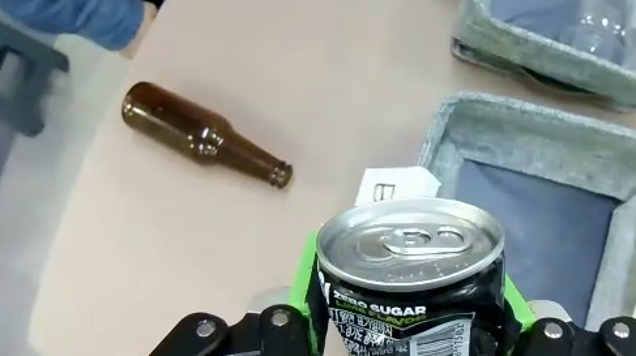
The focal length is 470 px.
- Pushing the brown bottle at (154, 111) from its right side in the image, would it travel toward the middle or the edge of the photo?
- The edge
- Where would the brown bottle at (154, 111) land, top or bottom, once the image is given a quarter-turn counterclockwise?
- Bottom
